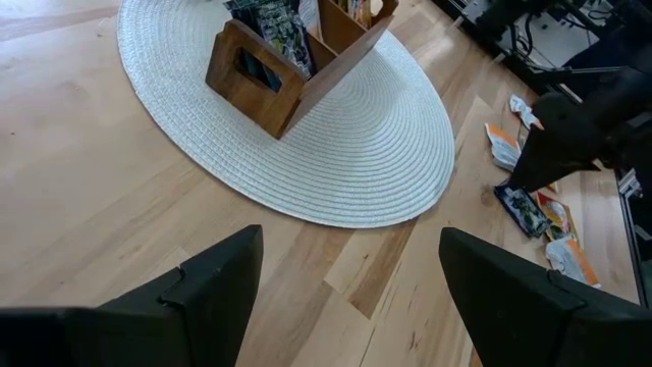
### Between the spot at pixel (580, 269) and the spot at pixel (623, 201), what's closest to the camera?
spot at pixel (580, 269)

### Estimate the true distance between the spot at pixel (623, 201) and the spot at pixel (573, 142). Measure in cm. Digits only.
43.5

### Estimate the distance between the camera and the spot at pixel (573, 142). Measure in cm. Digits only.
29.3

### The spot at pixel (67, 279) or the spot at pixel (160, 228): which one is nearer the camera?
spot at pixel (67, 279)

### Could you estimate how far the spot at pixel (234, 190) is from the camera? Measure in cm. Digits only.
24.1

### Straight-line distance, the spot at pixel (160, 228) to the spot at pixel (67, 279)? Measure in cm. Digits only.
5.2

